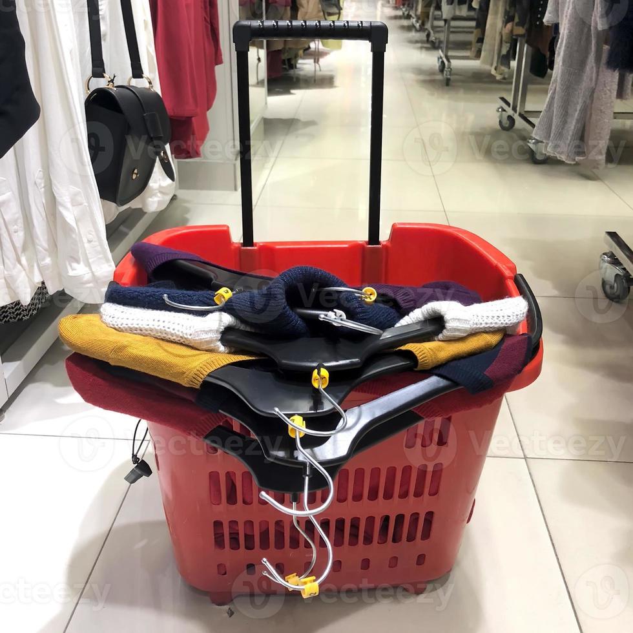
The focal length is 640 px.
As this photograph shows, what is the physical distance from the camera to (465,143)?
2789 millimetres

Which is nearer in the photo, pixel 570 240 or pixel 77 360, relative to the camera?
pixel 77 360

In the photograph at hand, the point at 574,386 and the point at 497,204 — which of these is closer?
the point at 574,386

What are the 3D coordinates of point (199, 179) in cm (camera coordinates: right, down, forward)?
(-40, -48, 223)

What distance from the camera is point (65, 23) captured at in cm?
98

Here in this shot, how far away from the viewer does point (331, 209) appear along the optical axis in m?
2.08

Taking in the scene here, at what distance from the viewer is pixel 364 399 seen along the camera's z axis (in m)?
0.61

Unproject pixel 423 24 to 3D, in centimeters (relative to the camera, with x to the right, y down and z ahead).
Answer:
(96, -262, 578)

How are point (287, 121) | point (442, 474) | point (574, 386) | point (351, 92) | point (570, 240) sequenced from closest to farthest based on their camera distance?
1. point (442, 474)
2. point (574, 386)
3. point (570, 240)
4. point (287, 121)
5. point (351, 92)

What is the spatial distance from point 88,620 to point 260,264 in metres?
0.50

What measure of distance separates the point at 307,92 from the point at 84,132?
9.47ft

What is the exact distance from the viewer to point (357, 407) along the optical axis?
56cm

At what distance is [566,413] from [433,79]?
135 inches

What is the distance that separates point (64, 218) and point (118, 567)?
1.81 ft

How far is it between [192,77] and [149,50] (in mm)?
179

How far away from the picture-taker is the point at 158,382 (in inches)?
22.6

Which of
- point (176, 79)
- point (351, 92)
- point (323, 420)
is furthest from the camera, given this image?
point (351, 92)

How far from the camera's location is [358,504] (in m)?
0.71

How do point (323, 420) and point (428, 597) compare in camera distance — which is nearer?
point (323, 420)

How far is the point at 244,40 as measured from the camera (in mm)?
776

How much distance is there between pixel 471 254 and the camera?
85cm

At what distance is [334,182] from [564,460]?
4.95 feet

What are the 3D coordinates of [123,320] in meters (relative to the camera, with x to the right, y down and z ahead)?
(-0.18, 0.00, 0.61)
